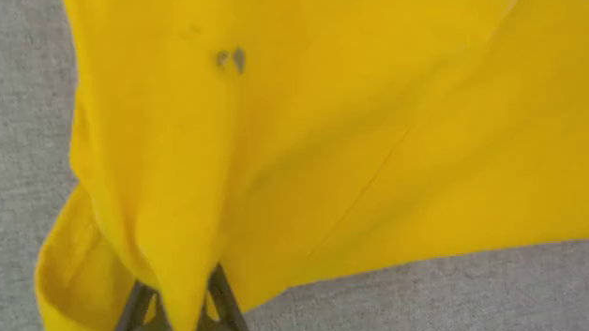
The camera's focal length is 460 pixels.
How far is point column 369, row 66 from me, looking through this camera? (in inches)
5
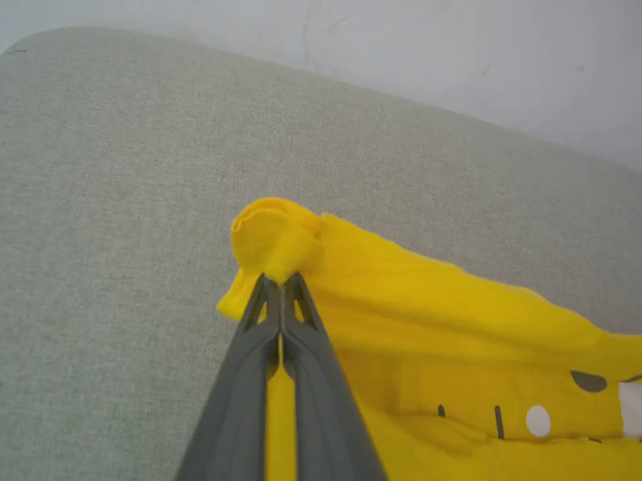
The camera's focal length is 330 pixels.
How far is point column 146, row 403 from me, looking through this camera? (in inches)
6
